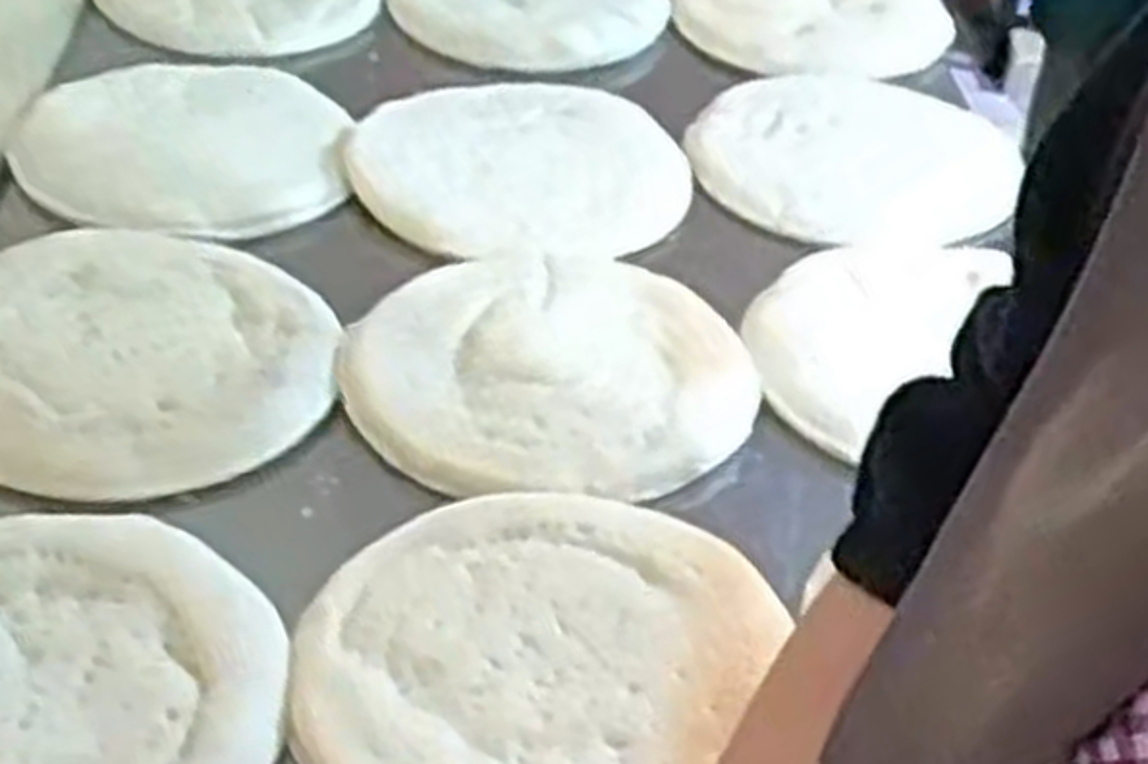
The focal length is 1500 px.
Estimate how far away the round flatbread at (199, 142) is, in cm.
91.0
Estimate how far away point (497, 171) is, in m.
0.910
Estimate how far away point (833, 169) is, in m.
0.935
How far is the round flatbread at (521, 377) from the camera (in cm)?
75.1
